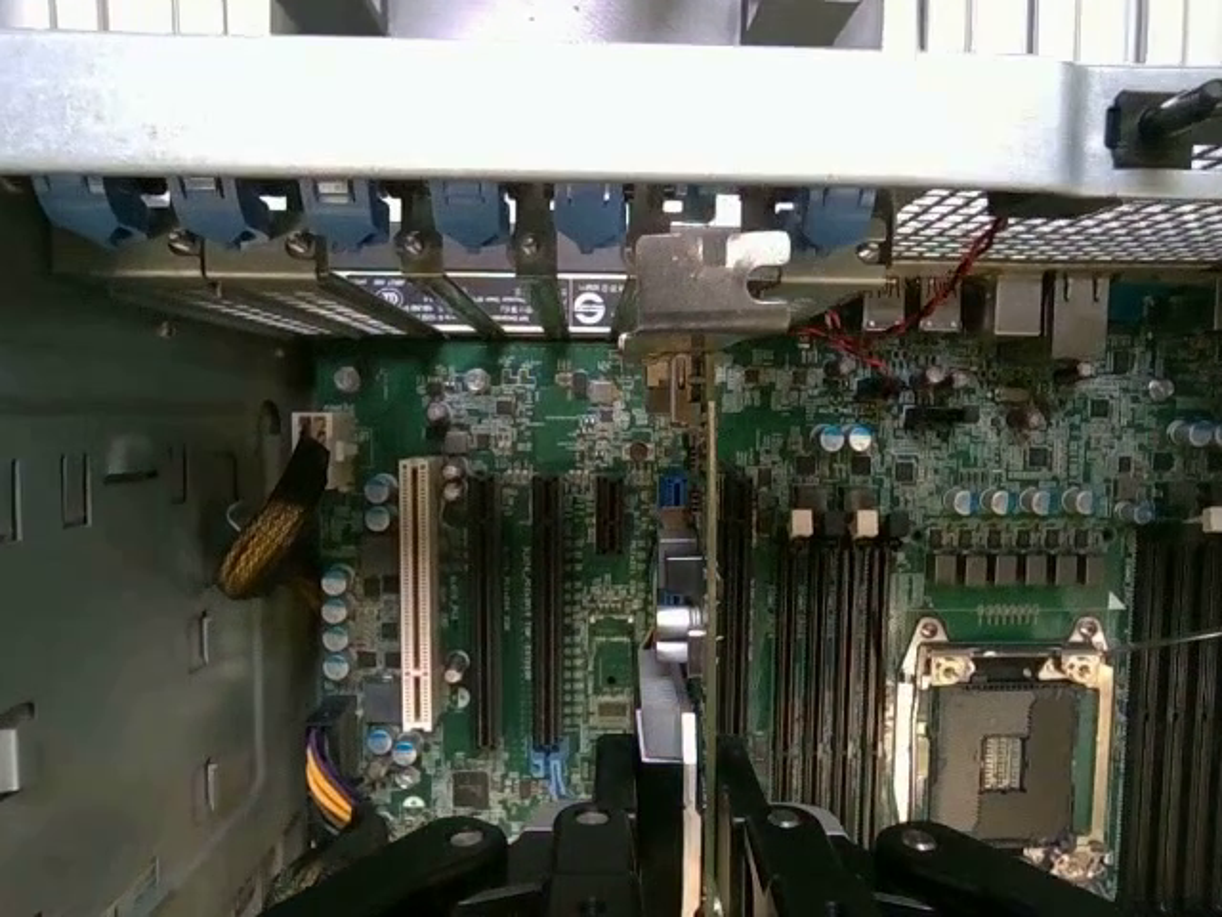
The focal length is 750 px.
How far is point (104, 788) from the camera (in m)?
0.15
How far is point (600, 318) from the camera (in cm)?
20.1
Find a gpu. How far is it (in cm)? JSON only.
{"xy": [686, 660], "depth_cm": 13.6}
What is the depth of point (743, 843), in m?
0.10
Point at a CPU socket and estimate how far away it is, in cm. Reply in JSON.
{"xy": [1003, 736], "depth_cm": 25.6}
